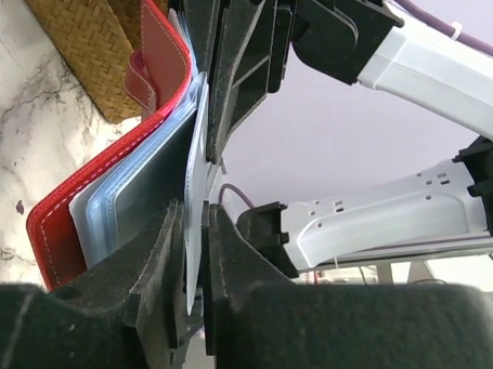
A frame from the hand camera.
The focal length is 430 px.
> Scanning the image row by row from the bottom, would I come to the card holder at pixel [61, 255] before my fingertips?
yes
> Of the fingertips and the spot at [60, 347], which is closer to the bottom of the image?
the spot at [60, 347]
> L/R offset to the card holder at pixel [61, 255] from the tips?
1.5 inches to the left
